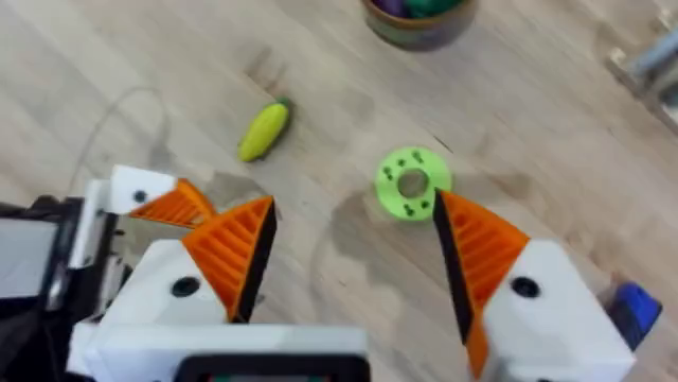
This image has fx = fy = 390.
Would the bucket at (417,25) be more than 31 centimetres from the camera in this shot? yes
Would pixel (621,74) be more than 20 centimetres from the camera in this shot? yes
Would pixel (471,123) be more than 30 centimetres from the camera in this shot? yes
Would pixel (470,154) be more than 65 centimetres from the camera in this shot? no
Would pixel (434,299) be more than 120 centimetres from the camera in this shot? no
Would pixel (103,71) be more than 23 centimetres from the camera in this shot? yes
